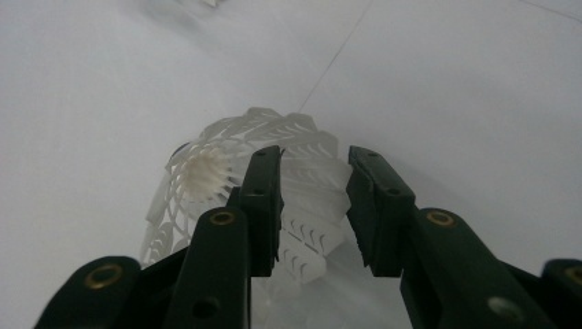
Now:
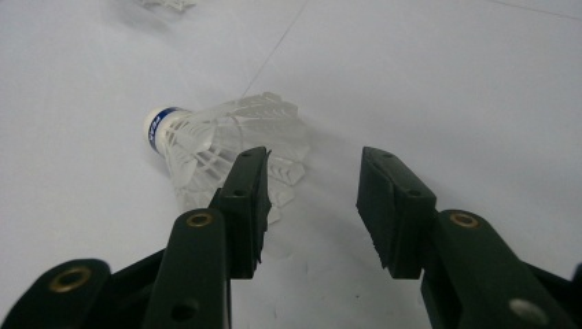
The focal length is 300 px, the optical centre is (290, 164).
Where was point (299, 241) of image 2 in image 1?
[353, 314]
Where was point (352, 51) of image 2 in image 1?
[422, 80]
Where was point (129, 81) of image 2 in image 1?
[154, 92]
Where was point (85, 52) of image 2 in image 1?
[100, 48]
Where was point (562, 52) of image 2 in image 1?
out of view
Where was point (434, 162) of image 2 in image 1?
[514, 235]
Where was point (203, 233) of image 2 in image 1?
on the gripper
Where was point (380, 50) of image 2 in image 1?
[458, 82]
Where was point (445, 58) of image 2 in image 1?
[537, 101]
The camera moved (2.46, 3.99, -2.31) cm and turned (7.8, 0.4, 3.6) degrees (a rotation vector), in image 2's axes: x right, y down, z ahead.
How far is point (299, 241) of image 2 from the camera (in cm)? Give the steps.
Match in image 1: (353, 314)
Lens distortion: small
Corrected for the turn = (353, 314) rotated by (-7.8, -0.4, -3.6) degrees = (367, 364)
Parallax in y = 364 - 241 = 123 px
Pixels from centre = 364 - 164 = 200 px
Depth = (focal length * move down - pixels from centre * move ahead) / parallax = (300 * 3.99 - 200 * (-2.31)) / 123 = (1197 - (-462)) / 123 = 1659 / 123 = 13.5 cm
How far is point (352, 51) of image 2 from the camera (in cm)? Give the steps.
Match in image 1: (422, 80)
Lens distortion: small
Corrected for the turn = (422, 80) rotated by (-7.8, -0.4, -3.6) degrees = (412, 115)
Parallax in y = 115 - 51 = 64 px
Pixels from centre = 115 - 164 = -49 px
Depth = (focal length * move down - pixels from centre * move ahead) / parallax = (300 * 3.99 - (-49) * (-2.31)) / 64 = (1197 - 113.19) / 64 = 1083.81 / 64 = 16.9 cm
